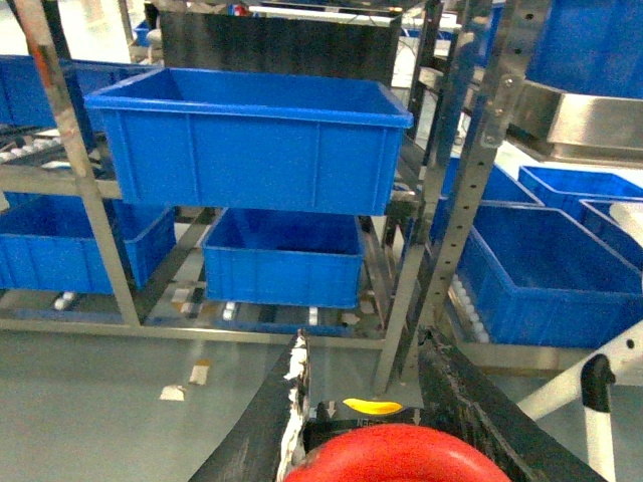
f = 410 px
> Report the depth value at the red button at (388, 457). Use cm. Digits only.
6.6
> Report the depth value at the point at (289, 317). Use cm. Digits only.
135.4
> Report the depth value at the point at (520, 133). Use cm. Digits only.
70.4
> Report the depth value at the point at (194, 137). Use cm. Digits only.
57.6
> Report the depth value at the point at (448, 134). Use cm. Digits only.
69.6
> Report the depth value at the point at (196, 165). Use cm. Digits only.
60.1
